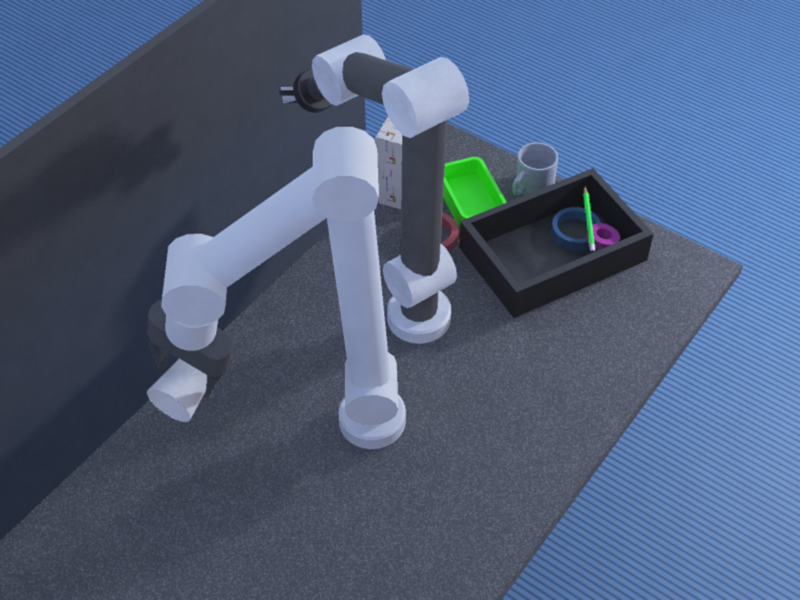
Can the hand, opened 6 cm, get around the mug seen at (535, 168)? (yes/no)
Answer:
no
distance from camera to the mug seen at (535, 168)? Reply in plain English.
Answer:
I'd say 241 cm.
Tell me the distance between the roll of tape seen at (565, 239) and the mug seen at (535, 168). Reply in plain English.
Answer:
roughly 21 cm
